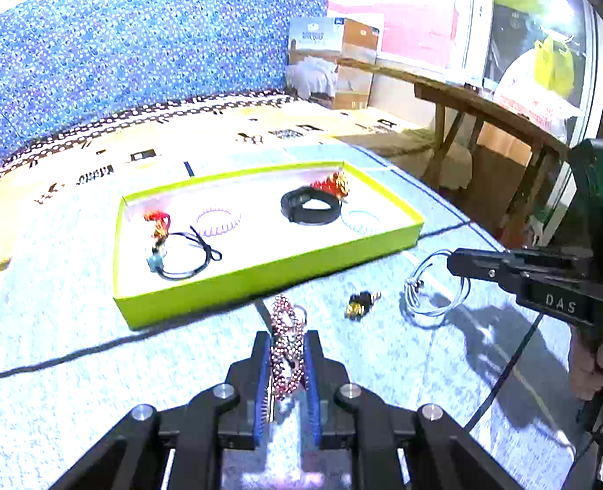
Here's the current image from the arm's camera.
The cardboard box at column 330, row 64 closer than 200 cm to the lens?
Yes.
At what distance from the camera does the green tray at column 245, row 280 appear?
17.7 cm.
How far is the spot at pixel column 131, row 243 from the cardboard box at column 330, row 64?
128.9 cm.
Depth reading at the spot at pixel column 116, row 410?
10.7 cm.
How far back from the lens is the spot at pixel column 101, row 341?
14.0 cm.
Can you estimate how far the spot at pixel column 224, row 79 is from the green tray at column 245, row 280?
141.4 cm.
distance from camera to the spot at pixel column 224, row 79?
119.5 cm.
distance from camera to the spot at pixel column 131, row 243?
22.2 cm.
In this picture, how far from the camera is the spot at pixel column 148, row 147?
64.0 cm.
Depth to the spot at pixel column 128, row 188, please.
30.5 cm.
